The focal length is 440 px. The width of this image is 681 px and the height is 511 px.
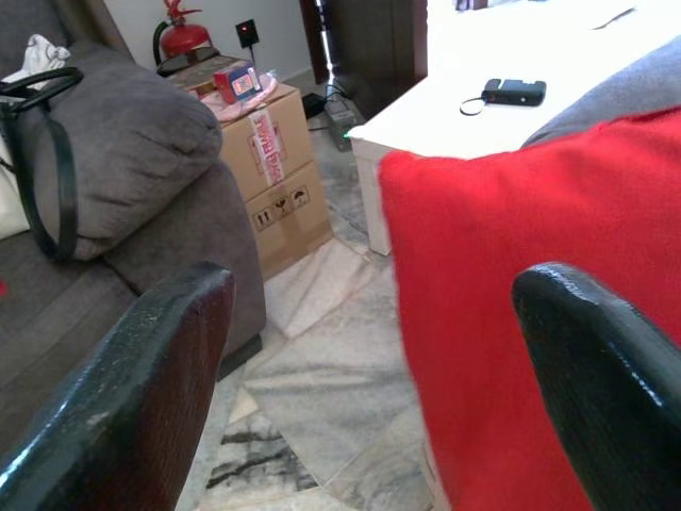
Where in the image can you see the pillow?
[531, 256]

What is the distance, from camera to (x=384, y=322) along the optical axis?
37.07 inches

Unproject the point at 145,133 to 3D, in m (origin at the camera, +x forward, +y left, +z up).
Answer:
(0.549, 0.255, 0.154)

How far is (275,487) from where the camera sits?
2.428ft

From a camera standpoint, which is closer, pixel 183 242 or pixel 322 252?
pixel 183 242

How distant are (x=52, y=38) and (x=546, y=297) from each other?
109.7 centimetres

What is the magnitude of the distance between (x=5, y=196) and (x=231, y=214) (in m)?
0.311

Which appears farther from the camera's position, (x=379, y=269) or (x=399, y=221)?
(x=379, y=269)

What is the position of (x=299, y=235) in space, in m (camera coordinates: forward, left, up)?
(1.082, 0.113, 0.046)

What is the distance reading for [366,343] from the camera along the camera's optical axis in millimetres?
913

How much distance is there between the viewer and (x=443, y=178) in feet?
0.982

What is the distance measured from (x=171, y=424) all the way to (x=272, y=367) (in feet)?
2.872

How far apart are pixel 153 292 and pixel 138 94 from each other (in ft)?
2.026

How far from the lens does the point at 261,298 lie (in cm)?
83.7

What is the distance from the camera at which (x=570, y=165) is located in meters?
0.245

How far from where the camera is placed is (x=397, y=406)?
31.88 inches

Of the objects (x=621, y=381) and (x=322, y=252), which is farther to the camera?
(x=322, y=252)

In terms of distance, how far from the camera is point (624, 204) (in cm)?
21.4
